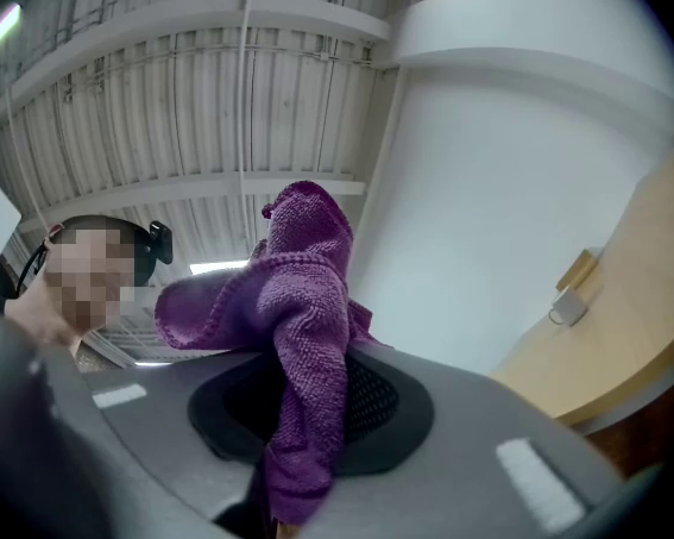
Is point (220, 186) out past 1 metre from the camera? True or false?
true
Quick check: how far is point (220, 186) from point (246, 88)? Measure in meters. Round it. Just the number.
0.9
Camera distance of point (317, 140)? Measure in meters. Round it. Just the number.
1.6
